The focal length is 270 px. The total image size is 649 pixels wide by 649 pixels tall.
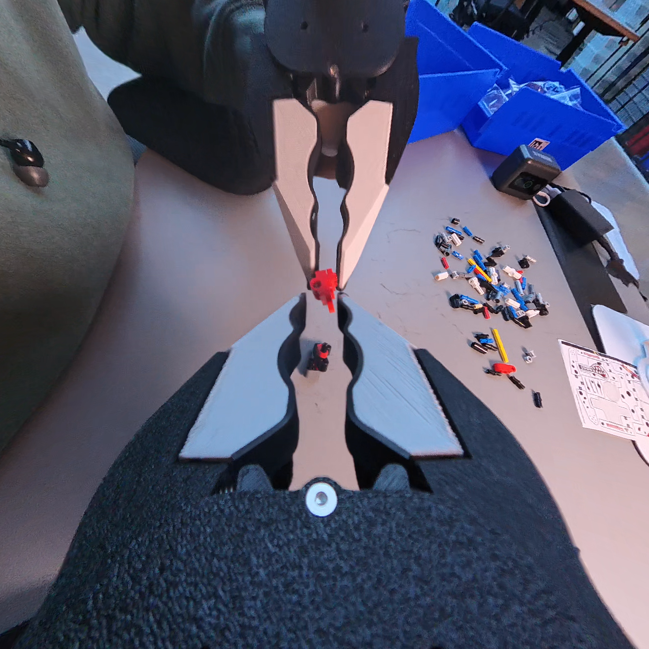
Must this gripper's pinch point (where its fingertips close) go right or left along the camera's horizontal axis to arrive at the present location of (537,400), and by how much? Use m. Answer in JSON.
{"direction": "right", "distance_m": 0.225}

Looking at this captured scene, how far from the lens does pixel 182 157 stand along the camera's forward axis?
0.273 meters

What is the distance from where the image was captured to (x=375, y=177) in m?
0.152

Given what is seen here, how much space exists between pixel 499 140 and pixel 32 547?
755 mm

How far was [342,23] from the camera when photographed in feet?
0.453

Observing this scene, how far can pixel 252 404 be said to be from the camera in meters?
0.076

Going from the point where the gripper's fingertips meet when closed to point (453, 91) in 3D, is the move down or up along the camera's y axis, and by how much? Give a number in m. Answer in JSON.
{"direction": "up", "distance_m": 0.314}

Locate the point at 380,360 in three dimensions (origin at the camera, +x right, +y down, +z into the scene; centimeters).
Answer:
(1.9, 1.2, 9.2)

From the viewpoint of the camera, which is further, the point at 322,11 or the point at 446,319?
the point at 446,319

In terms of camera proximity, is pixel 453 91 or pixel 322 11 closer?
pixel 322 11

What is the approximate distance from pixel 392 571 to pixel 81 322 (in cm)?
22.0

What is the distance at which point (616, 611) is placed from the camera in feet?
0.719

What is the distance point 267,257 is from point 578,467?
37.0cm

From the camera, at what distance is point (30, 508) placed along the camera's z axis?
0.148 m

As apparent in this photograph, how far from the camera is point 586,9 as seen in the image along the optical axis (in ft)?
6.487

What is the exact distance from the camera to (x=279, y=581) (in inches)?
1.65

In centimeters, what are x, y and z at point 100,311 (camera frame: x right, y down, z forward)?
(-16.5, -1.0, 20.1)

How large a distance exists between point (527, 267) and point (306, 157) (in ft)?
1.253

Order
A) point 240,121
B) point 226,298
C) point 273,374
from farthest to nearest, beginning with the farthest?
1. point 240,121
2. point 226,298
3. point 273,374

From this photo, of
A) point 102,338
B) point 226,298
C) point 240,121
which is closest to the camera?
point 102,338

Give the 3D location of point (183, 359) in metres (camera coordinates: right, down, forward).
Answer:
(-0.106, 0.026, 0.204)

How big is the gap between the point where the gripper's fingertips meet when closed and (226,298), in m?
0.119

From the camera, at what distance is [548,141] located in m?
0.521

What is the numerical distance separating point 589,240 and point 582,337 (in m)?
0.222

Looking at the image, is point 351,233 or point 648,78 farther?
point 648,78

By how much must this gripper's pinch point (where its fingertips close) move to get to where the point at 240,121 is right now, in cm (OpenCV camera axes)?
(-9.4, -21.1, 15.0)

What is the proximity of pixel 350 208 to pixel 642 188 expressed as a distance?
4.739 m
